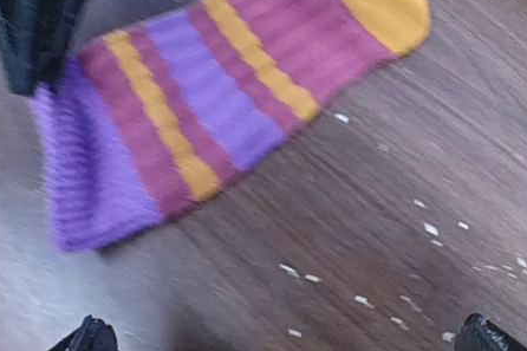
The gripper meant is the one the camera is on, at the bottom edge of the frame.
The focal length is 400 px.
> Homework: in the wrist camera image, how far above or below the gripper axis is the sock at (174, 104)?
up by 3.4 cm
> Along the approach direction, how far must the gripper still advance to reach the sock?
8.6 cm
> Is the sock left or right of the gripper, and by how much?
left by 4.4 cm
